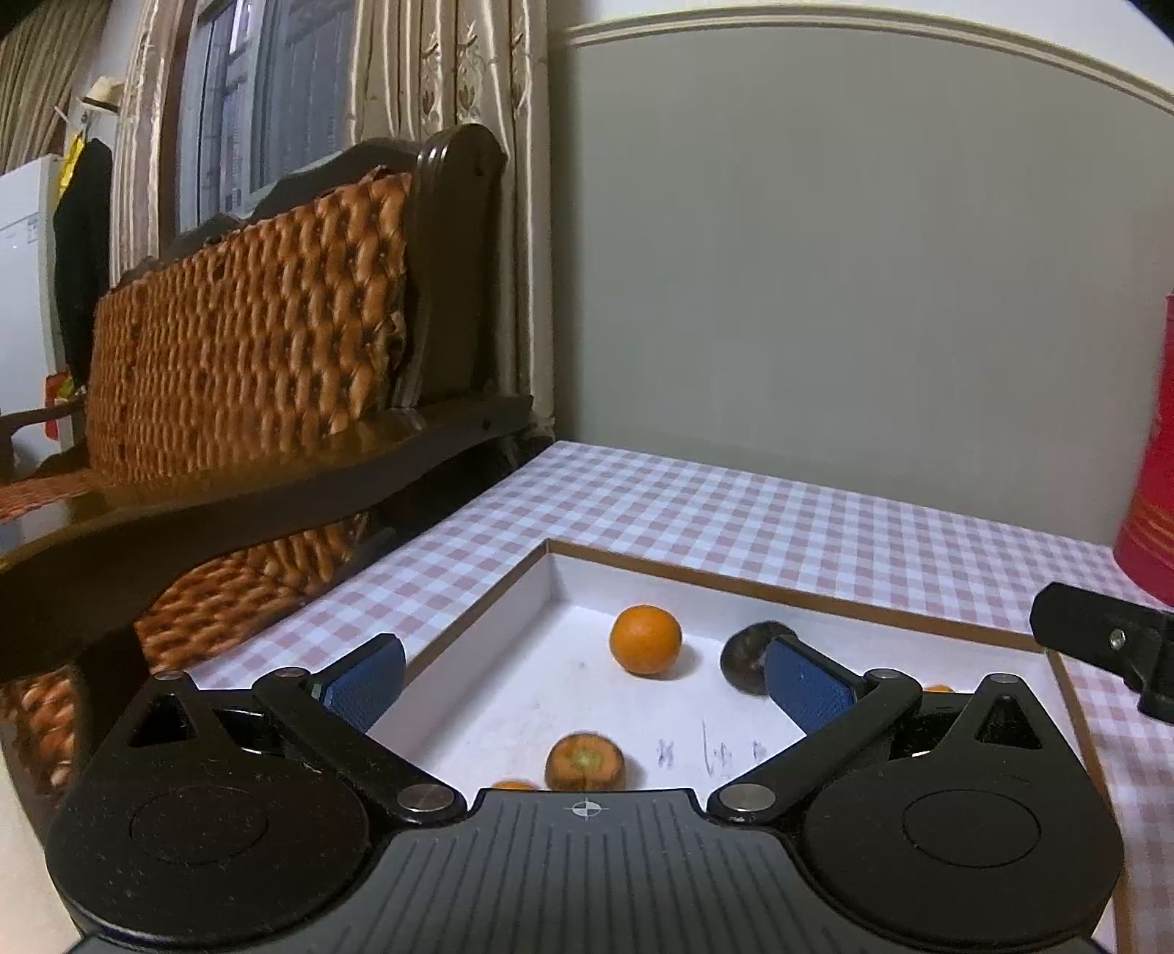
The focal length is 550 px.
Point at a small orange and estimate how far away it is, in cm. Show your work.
Location: (646, 634)
Endpoints: (612, 628), (678, 653)
Size in the image = √((678 − 612)² + (653 − 628)²) = 71 px
Real size ≈ 3.8 cm
Distance from the camera = focal length × real size / size in the image = 550 × 3.8 / 71 = 29.4 cm
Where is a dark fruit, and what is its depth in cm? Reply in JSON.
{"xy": [743, 657], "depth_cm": 27.1}
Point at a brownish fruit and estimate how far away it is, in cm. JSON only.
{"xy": [585, 759], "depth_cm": 20.9}
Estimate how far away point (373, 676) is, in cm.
11.3
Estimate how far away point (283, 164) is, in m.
0.96
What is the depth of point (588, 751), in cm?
21.2
